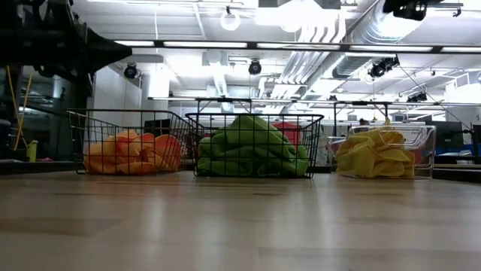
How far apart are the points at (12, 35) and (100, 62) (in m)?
0.114
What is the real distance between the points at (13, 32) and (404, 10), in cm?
66.8
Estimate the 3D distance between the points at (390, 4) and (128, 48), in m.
0.450
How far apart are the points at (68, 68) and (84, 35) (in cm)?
6.5
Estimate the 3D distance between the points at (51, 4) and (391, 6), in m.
0.507
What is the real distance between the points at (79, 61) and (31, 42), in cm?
6.4
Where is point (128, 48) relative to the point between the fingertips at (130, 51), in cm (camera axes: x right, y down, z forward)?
-0.2, -0.4, -0.5
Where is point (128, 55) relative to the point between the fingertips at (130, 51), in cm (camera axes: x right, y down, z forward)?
-0.3, 0.8, -0.3
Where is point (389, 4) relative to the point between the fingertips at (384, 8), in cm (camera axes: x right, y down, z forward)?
0.4, -0.2, -0.8
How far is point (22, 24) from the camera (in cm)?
39.9
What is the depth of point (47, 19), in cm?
40.1
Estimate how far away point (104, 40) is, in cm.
42.0
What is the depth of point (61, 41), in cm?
38.1
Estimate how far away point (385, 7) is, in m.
0.401
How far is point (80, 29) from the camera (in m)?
0.392
